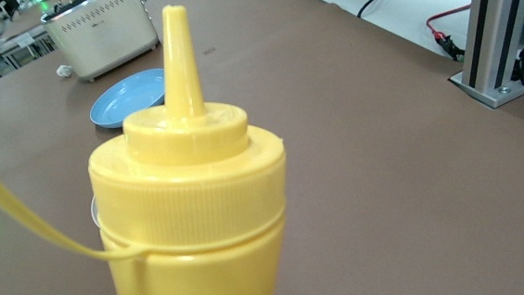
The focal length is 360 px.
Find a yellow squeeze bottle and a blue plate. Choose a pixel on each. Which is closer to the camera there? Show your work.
Yellow squeeze bottle: pixel (188, 187), depth ≈ 7.7 cm
Blue plate: pixel (141, 92), depth ≈ 78.0 cm
Compare the depths: 7.7 < 78.0
Closer to the camera: yellow squeeze bottle
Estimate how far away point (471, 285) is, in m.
0.31
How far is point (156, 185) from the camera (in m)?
0.08
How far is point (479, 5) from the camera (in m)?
0.40
